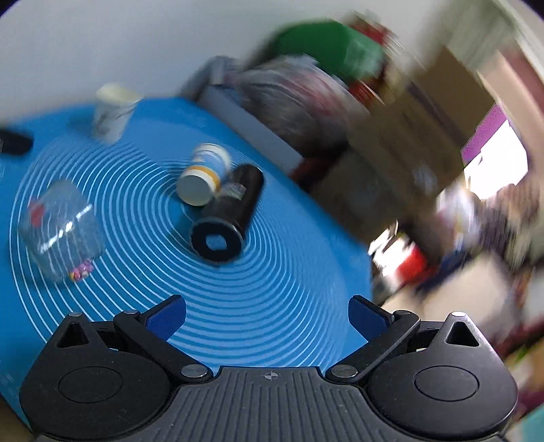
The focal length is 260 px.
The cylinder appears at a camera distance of 28.3 centimeters.
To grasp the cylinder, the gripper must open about 6.0 centimeters.
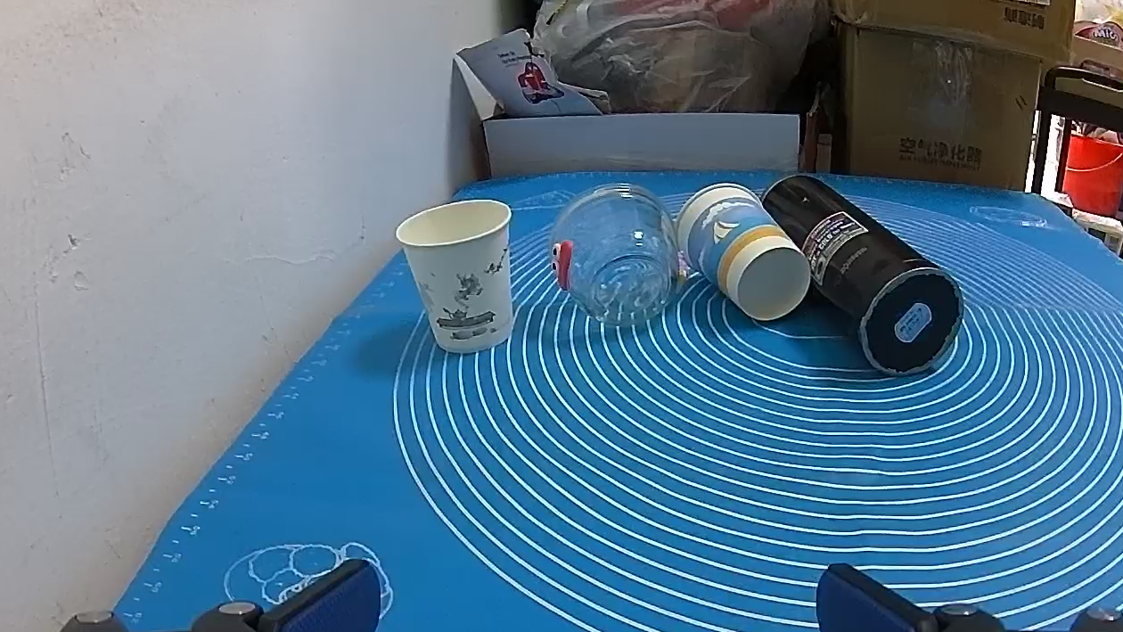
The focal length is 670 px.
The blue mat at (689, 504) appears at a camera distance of 28.9 centimeters.
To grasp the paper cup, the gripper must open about 5.7 centimeters.
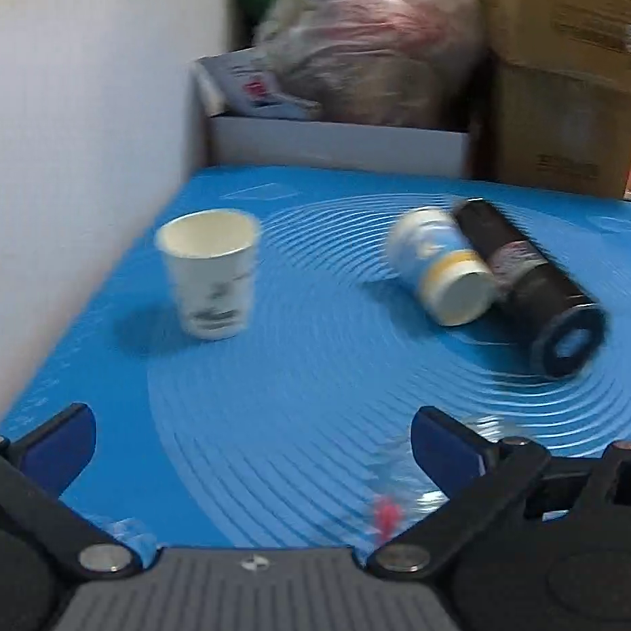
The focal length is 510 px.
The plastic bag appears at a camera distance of 66.4 centimeters.
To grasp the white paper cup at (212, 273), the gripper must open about 6.4 centimeters.
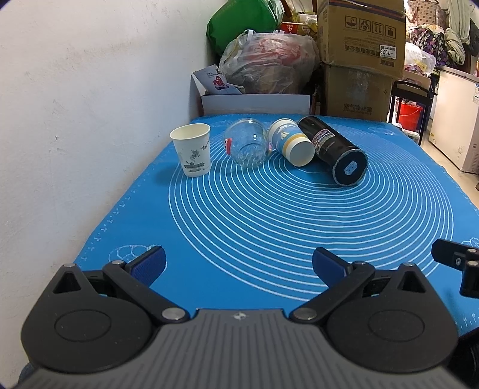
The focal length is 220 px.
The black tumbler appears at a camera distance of 32.9 centimeters.
